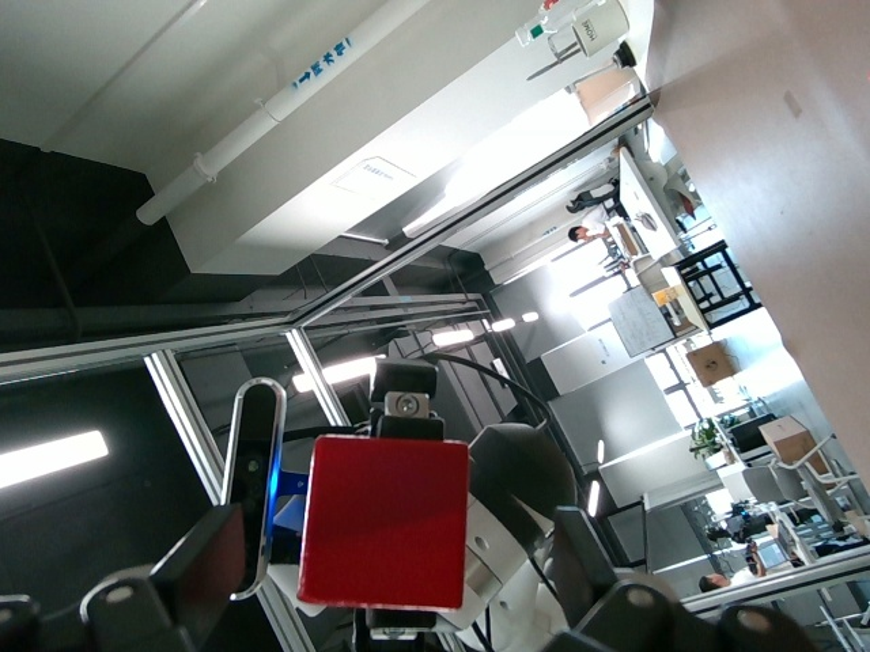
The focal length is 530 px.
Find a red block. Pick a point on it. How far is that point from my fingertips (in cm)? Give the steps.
Where the fingertips would meet: at (403, 519), depth ≈ 16.4 cm
Red block: at (388, 499), depth ≈ 17.5 cm
Forward = object depth − fingertip depth = 17.5 − 16.4 = 1.1 cm
Right of the fingertips ≈ -0.6 cm
Down from the fingertips ≈ -0.3 cm
Straight-line distance = √(forward² + right² + down²) = √(1.1² + (-0.6)² + (-0.3)²) = 1.3 cm
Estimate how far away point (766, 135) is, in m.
0.71
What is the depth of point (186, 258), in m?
3.52
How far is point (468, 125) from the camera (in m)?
3.27
